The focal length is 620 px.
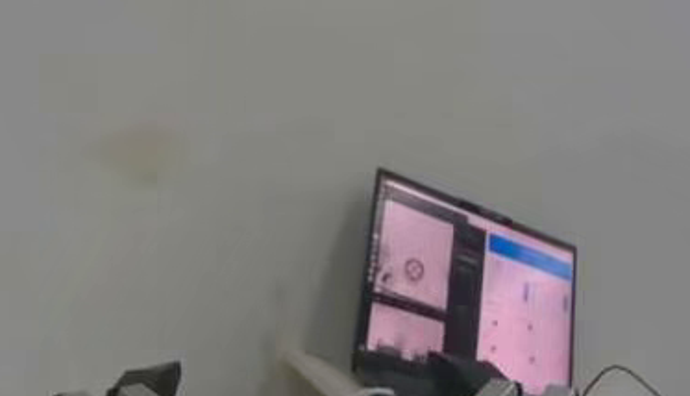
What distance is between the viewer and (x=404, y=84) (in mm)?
820

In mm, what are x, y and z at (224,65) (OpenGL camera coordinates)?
(-140, 152, -702)

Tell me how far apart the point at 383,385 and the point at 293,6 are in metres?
0.454

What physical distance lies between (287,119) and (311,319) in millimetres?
254

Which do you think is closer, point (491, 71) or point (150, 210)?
point (150, 210)

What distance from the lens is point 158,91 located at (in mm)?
667

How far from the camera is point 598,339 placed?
100.1 cm

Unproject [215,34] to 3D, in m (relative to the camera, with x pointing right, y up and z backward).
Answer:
(-0.149, 0.186, -0.693)

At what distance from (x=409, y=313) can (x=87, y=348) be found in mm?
378

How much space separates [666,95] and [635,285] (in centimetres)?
31.1

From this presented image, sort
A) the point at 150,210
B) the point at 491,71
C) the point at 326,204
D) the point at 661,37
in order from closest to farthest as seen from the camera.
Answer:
1. the point at 150,210
2. the point at 326,204
3. the point at 491,71
4. the point at 661,37

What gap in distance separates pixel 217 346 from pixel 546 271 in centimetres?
48.2

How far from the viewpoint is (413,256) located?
778mm

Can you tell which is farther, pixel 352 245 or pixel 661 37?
pixel 661 37

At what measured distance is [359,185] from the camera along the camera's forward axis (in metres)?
0.801

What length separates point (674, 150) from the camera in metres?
1.061

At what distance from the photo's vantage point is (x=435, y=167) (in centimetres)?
85.4

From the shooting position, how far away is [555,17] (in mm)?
932

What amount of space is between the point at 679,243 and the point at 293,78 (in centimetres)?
73.5

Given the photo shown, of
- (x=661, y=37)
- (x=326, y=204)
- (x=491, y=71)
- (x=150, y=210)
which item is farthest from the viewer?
(x=661, y=37)

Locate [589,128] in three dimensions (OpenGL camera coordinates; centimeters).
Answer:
(36.7, 10.4, -97.8)

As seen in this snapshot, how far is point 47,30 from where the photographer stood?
60.8cm
